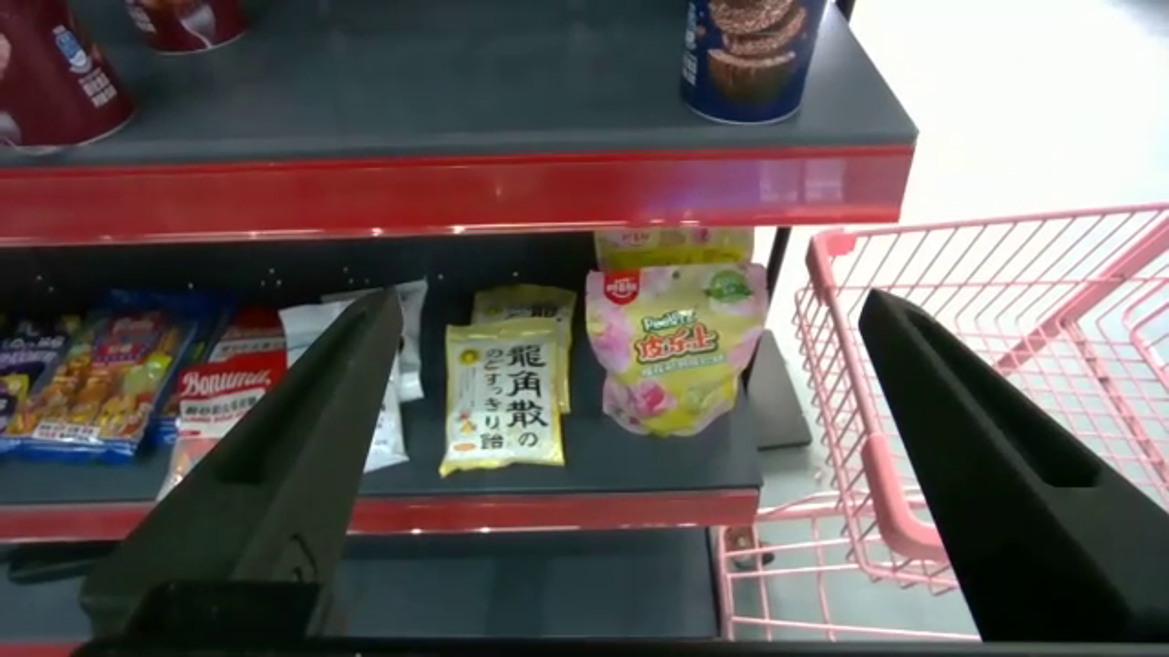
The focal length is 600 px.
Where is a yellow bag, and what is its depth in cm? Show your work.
Pixel: (501, 353)
Endpoints: (496, 323), (502, 465)
Span in the image = sqrt((502 - 496)^2 + (465 - 323)^2) = 142 px
Real span: about 17.3 cm
Depth = focal length * real span / span in the image = 600 * 17.3 / 142 = 73.1 cm
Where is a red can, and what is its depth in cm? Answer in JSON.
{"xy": [66, 106], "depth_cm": 30.0}
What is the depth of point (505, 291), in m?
0.787
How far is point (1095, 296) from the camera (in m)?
0.676
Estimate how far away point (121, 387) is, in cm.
68.8
